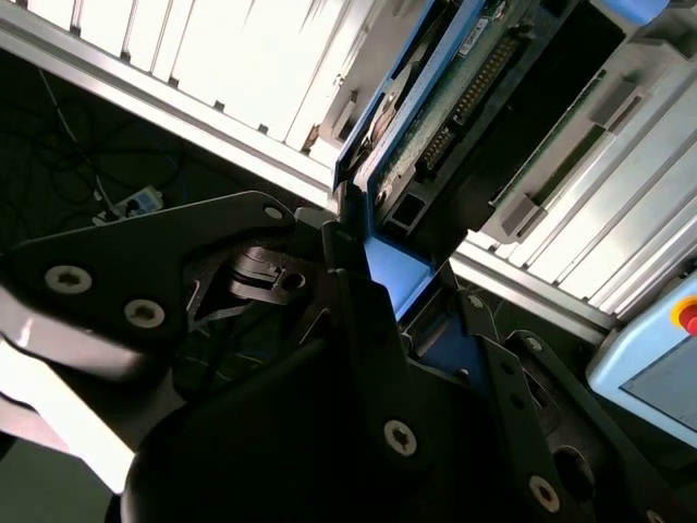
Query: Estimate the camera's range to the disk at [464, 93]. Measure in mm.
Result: 115 mm
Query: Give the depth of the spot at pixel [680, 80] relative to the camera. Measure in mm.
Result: 333 mm
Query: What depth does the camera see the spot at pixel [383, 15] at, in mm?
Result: 311 mm
